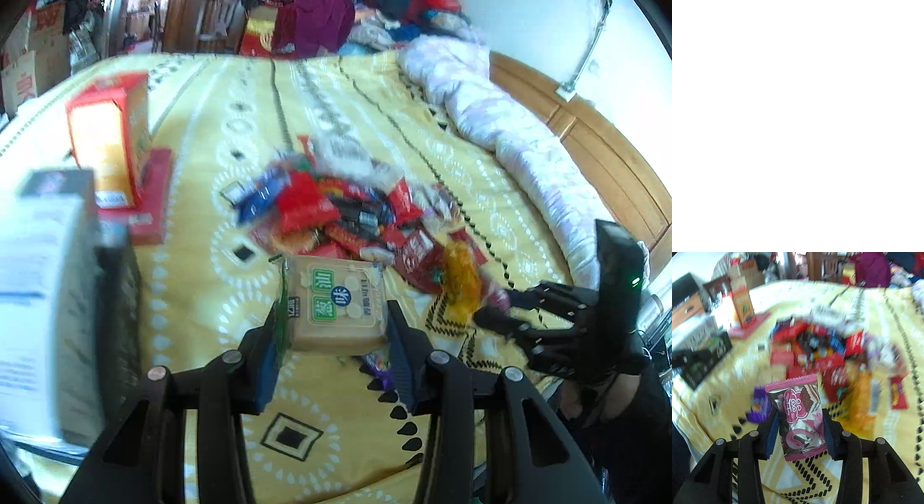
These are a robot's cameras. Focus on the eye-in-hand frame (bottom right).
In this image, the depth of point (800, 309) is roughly 44 cm.
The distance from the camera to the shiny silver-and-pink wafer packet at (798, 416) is 9 cm.
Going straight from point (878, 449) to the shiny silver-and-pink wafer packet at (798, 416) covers 7 cm.
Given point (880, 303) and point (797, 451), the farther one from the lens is point (880, 303).
